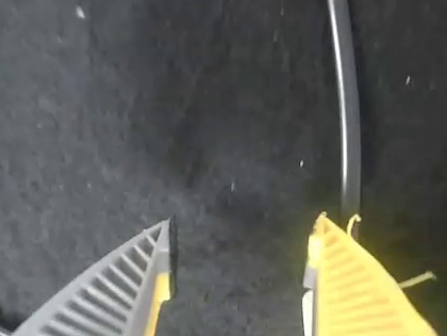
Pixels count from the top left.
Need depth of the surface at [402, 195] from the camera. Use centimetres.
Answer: About 13.9 centimetres.
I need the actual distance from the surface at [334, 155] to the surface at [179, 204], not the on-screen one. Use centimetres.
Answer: About 4.7 centimetres.
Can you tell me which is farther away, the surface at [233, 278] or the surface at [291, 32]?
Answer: The surface at [233, 278].
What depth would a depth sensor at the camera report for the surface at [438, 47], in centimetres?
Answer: About 12.6 centimetres.
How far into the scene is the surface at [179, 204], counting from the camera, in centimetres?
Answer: About 14.1 centimetres.
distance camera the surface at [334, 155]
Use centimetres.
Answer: About 13.6 centimetres.
